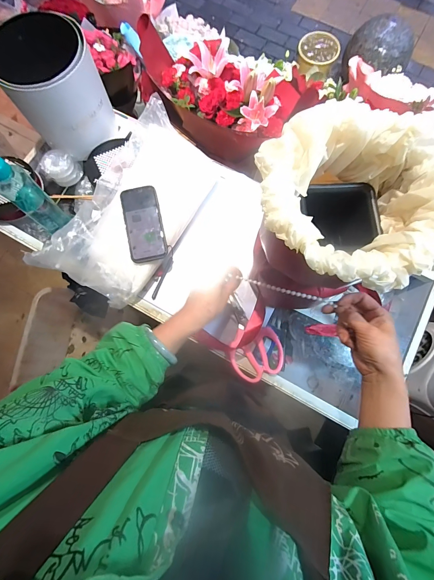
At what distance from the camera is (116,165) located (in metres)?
0.58

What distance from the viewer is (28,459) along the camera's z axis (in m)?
0.19

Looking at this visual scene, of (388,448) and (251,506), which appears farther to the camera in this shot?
(388,448)

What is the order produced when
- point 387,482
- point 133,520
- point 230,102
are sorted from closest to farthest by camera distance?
point 133,520
point 387,482
point 230,102

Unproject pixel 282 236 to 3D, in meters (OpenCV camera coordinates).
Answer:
(0.072, -0.058, 0.296)

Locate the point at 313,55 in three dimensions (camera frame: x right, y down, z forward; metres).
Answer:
(0.779, -1.880, 2.177)

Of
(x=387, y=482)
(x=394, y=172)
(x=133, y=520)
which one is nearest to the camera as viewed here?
(x=133, y=520)

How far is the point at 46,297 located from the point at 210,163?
2.904ft

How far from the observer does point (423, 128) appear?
0.31 meters

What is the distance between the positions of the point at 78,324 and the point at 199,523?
1.38 m

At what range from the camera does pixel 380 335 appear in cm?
35.0

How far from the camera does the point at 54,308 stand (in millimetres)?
1170

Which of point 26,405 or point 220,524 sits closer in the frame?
point 220,524

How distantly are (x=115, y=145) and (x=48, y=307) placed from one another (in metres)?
0.78

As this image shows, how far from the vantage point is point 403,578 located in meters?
0.20

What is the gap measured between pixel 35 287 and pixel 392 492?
5.266ft

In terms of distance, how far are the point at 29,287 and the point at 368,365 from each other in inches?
62.30

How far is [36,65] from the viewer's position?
59.5 centimetres

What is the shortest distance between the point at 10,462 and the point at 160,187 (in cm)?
56.3

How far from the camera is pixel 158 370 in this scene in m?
0.38

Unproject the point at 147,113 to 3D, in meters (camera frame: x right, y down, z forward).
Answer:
(-0.149, -0.376, 0.578)

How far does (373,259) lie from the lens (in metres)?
0.28

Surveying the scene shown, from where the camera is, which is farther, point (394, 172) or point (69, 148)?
point (69, 148)
